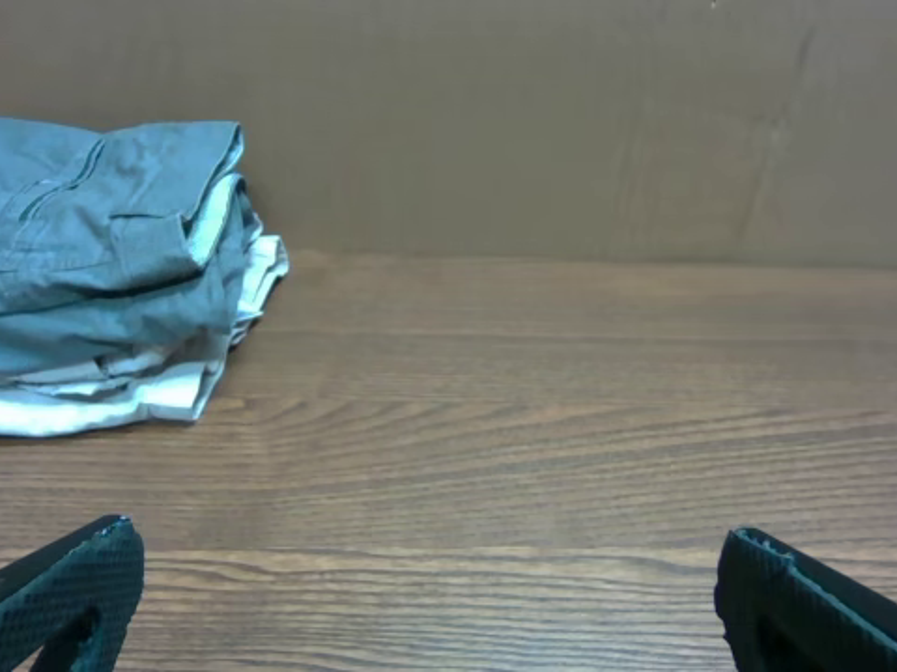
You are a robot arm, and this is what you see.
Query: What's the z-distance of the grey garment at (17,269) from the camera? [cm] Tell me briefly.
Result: The camera depth at the grey garment is 33.8 centimetres.
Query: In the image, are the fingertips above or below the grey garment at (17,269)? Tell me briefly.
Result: The fingertips appear below the grey garment at (17,269) in the image.
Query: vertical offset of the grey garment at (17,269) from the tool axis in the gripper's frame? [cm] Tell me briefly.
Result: Move the gripper 4.2 centimetres down.
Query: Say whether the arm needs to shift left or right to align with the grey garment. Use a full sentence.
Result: To grasp the grey garment, the jaws have to slide left.
